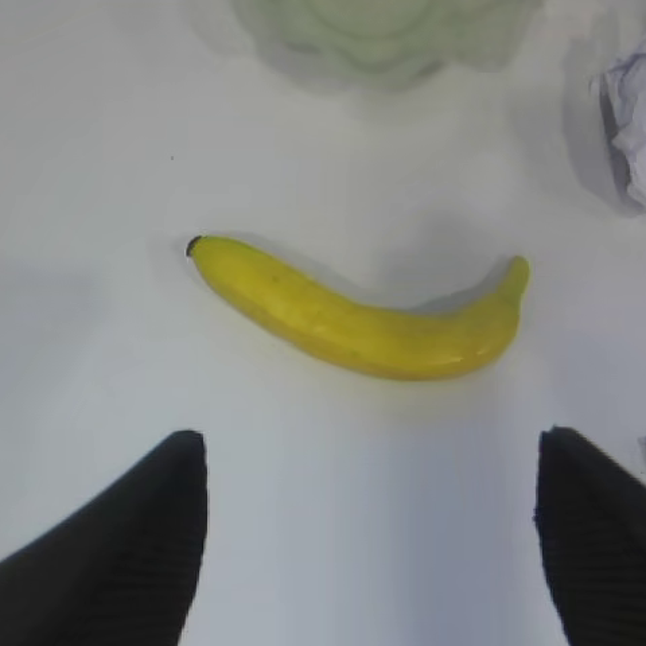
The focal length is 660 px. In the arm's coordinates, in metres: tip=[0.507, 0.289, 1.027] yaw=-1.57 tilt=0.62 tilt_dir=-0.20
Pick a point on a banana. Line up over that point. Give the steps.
Banana: pixel (389, 343)
Going straight down, the gripper lands at: (299, 465)
Offset right in the picture ≈ 0.043 m
Offset up in the picture ≈ 0.063 m
Picture right, in the arm's axes = (cos(yaw), sin(yaw)) = (cos(-1.57), sin(-1.57)) = (0.001, -1.000)
Picture up, in the arm's axes = (-sin(yaw), cos(yaw)) = (1.000, 0.001)
Move = offset right * picture right + offset up * picture up = 0.043 * (0.001, -1.000) + 0.063 * (1.000, 0.001) = (0.063, -0.043) m
Goal = tip + move = (0.507, 0.289) + (0.063, -0.043) = (0.570, 0.246) m
Length of the move = sqrt(0.063^2 + (-0.043)^2) = 0.076 m
Lined up before the move (within 0.02 m)? 0.076 >= 0.02, so no
